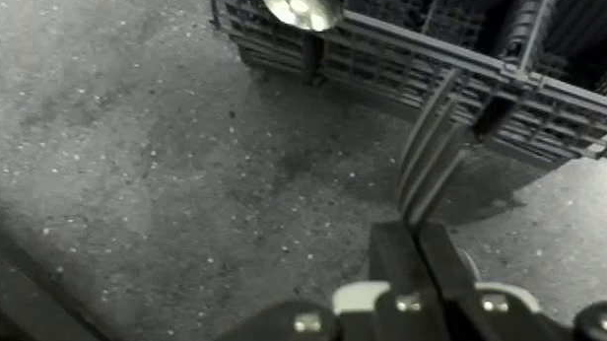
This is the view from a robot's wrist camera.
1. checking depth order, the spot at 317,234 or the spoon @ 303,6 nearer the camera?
the spoon @ 303,6
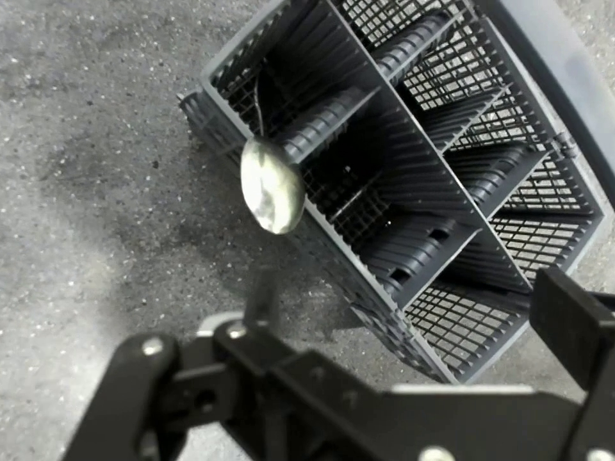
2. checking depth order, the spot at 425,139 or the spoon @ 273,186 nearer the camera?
the spoon @ 273,186
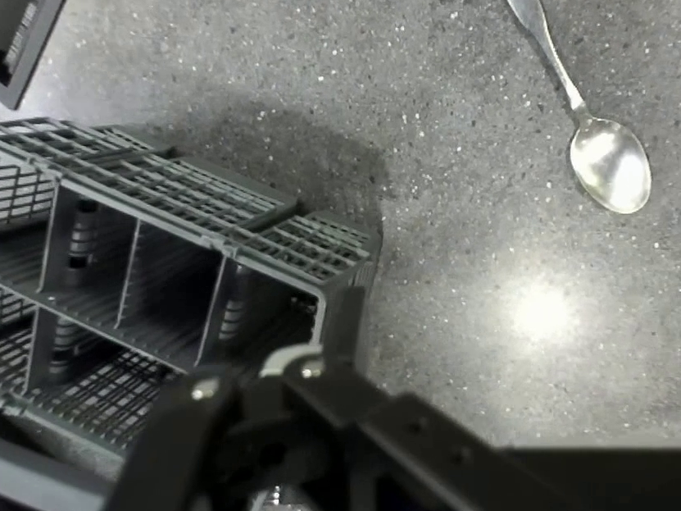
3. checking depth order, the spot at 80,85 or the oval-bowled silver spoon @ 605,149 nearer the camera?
the oval-bowled silver spoon @ 605,149
